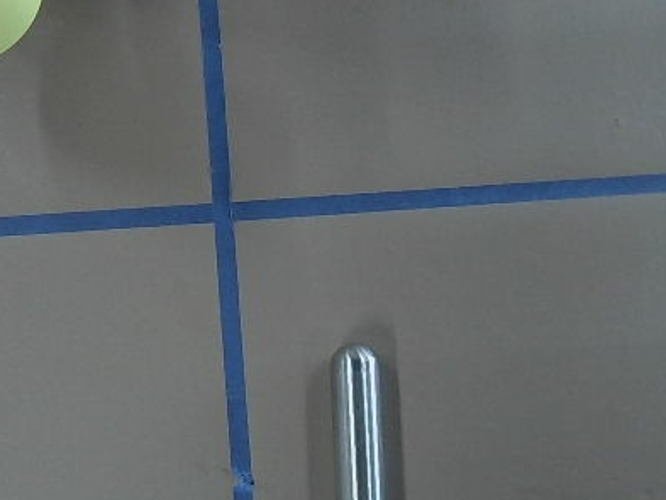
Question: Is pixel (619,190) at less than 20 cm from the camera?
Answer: No.

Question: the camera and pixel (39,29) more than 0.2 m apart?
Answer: Yes.

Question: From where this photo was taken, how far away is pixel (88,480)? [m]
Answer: 0.381 m from the camera.

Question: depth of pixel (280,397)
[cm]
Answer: Roughly 39.3 cm.

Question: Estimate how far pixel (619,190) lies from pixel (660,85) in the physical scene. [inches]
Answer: It comes to 2.3 in.

